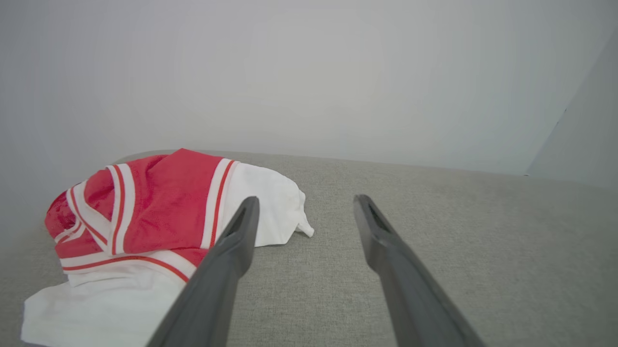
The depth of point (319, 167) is 402 mm.
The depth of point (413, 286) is 63 mm.
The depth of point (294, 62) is 474 mm.
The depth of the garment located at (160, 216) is 211 mm.
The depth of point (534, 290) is 232 mm.
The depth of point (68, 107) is 506 mm.
